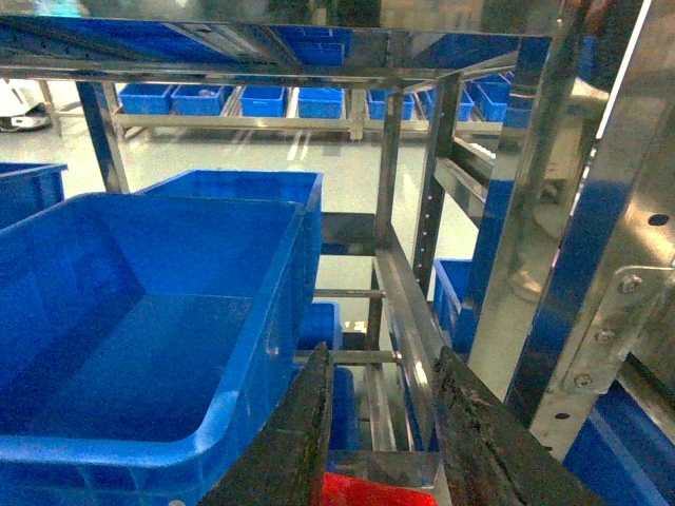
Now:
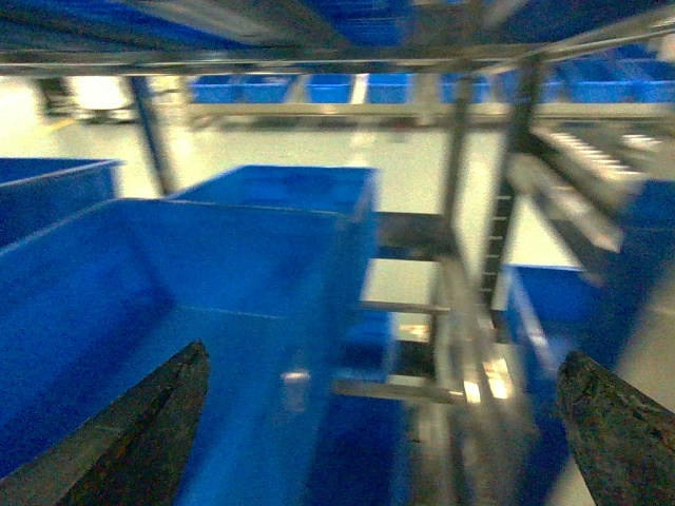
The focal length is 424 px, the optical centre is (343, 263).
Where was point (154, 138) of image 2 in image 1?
[103, 142]
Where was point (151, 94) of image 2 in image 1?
[95, 99]
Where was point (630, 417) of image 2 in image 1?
on the gripper
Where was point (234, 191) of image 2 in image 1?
[186, 193]
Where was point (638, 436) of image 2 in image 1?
on the gripper
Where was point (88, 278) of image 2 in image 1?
[63, 266]
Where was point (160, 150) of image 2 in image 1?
[109, 154]
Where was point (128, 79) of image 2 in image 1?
[76, 84]
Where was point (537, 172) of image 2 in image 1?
[457, 173]
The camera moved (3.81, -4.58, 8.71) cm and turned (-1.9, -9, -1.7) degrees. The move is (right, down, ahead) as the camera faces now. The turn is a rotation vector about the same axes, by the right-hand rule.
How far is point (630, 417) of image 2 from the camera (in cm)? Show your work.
Same point in image 1: it moves with the camera, so can't triangulate
Depth by eye ≈ 7.6 cm
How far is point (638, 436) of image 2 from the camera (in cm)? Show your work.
Same point in image 1: it moves with the camera, so can't triangulate
Depth by eye ≈ 7.4 cm
